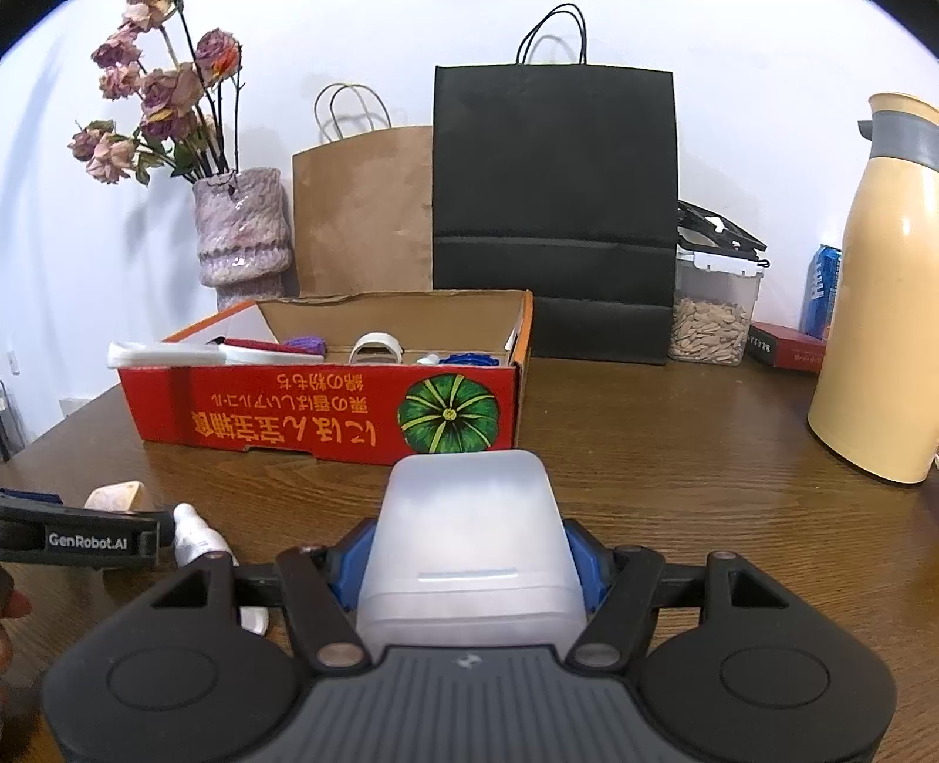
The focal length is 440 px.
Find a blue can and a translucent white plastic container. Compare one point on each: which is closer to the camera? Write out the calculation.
Blue can: pixel (823, 274), depth ~ 40.9 cm
Translucent white plastic container: pixel (470, 563), depth ~ 9.3 cm
Depths: 9.3 < 40.9
Closer to the camera: translucent white plastic container
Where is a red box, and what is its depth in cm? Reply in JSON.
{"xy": [337, 411], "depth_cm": 25.5}
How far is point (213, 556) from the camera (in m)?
0.080
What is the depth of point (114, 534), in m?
0.121
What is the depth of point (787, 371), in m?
0.422
